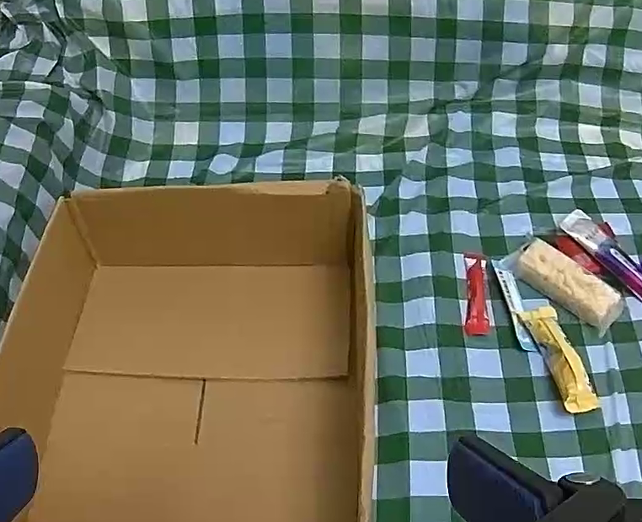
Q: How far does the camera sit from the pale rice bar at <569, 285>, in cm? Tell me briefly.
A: Maybe 58.8 cm.
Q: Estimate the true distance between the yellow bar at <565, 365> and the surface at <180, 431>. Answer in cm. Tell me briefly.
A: roughly 34.0 cm
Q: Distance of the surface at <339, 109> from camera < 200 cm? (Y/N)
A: Y.
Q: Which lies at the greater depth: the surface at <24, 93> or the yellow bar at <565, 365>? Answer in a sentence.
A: The surface at <24, 93> sits farther back.
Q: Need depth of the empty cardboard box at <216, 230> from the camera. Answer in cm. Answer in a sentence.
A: It's 59.3 cm away.
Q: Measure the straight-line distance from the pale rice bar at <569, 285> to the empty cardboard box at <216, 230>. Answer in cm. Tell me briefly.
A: About 34.9 cm, straight-line.
